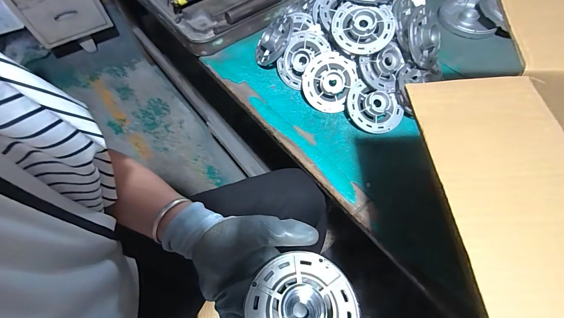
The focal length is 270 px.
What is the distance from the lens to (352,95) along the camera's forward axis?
51.3 cm

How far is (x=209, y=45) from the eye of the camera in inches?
23.46

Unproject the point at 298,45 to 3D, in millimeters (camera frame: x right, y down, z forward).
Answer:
(33, -227, 542)

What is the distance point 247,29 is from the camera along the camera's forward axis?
636 millimetres

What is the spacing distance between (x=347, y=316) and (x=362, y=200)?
0.700ft

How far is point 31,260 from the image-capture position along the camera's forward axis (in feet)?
0.67

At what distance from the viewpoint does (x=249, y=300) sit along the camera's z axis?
26.4 centimetres

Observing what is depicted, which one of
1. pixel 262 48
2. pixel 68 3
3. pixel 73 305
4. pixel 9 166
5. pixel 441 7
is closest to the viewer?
pixel 9 166

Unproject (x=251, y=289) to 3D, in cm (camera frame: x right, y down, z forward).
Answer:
(-3.0, 12.9, 26.9)

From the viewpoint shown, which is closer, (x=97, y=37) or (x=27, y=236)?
(x=27, y=236)

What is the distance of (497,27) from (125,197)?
2.776 feet

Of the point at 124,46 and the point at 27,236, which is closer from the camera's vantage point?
the point at 27,236

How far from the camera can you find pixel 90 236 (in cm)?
26.0

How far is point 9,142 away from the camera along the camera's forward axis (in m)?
0.19

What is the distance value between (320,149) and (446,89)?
0.24 metres

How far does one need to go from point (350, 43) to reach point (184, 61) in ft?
4.16

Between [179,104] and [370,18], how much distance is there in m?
1.18

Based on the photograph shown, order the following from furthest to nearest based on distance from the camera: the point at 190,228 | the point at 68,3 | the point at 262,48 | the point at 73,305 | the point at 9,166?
the point at 68,3 → the point at 262,48 → the point at 190,228 → the point at 73,305 → the point at 9,166

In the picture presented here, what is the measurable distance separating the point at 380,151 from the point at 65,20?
1.73 metres

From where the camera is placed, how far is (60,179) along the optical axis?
23.6 centimetres

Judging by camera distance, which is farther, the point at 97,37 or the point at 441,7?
the point at 97,37

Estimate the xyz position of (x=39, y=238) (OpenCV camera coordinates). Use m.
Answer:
(-0.189, 0.061, 0.211)

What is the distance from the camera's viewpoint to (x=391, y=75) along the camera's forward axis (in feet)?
1.68
